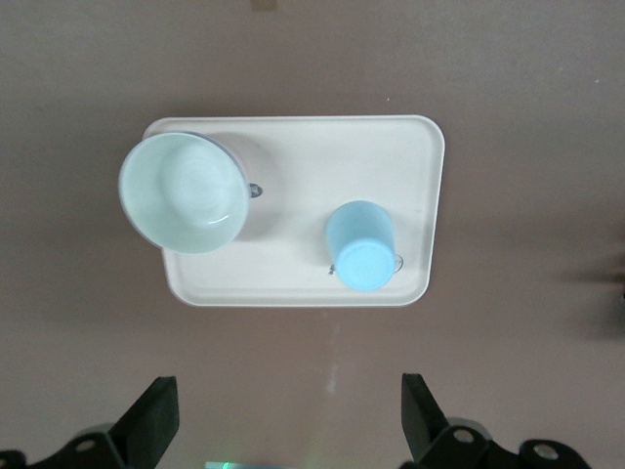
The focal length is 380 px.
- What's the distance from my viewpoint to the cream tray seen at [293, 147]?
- 38.9 centimeters
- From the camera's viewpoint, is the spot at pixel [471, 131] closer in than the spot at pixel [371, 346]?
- yep
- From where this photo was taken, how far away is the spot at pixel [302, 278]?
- 45.2 centimeters
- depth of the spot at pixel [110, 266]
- 45.1 centimeters
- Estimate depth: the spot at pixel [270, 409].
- 54.1 centimeters
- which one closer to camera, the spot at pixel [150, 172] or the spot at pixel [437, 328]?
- the spot at pixel [150, 172]
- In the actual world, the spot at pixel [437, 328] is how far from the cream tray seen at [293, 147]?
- 28.9 centimeters
